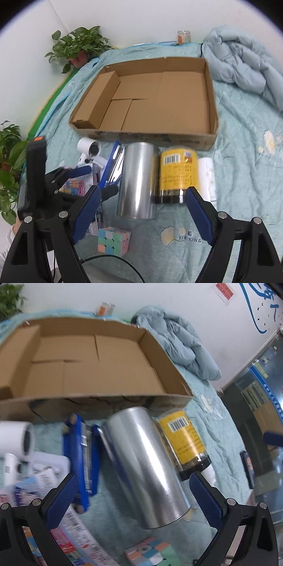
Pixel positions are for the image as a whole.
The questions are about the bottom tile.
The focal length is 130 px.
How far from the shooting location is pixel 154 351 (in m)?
0.43

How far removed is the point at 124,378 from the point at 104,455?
0.695 feet

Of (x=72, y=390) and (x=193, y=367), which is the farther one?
(x=193, y=367)

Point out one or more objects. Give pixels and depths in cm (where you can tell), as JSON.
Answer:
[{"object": "pastel puzzle cube", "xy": [151, 553]}, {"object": "white hair dryer", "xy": [16, 441]}, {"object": "open cardboard box", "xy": [81, 369], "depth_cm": 28.9}, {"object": "silver metal can", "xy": [144, 466], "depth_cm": 16.4}, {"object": "blue flat case", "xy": [81, 455], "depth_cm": 16.6}, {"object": "yellow-labelled jar", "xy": [185, 441], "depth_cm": 21.1}]

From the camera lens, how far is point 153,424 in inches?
7.81

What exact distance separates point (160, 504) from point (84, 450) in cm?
12.7

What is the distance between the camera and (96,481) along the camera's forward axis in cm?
18.6

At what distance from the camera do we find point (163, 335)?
0.50 m

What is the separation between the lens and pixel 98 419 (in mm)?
254

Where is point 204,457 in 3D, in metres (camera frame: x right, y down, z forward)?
(0.108, 0.055, 0.207)

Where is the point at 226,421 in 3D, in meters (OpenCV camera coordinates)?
(0.401, -0.022, 0.538)

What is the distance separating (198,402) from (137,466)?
401 mm

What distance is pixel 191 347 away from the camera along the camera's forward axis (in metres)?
0.55

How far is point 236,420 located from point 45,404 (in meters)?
2.98

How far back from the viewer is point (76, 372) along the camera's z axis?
0.913ft

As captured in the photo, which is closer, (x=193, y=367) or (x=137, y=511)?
(x=137, y=511)

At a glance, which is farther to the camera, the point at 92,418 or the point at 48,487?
the point at 92,418

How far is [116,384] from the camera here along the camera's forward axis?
1.035 ft
